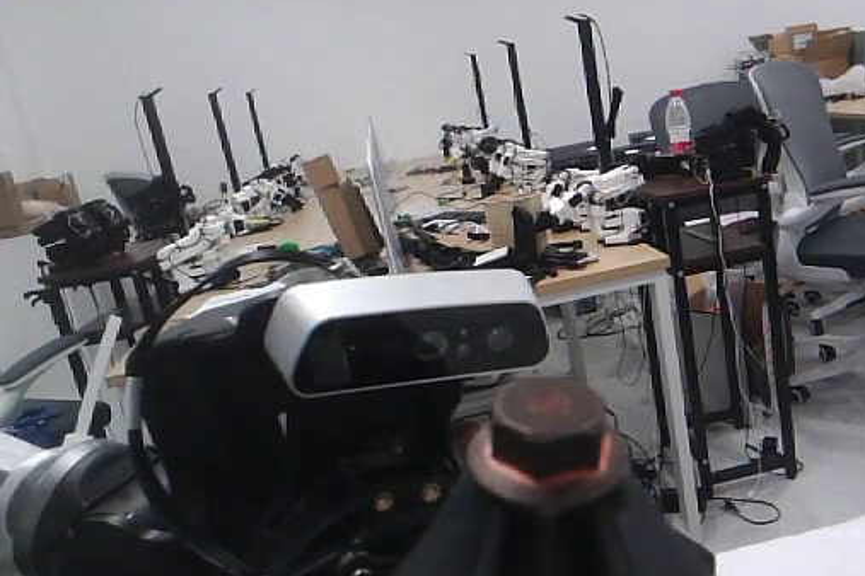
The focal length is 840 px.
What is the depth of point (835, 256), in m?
2.545
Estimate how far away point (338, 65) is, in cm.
394.7
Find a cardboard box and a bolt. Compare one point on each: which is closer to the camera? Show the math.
Cardboard box: at (350, 218), depth: about 240.8 cm
Bolt: at (548, 418), depth: about 10.5 cm
Comparison: 10.5 < 240.8
Closer: bolt
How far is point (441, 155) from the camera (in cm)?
413.3
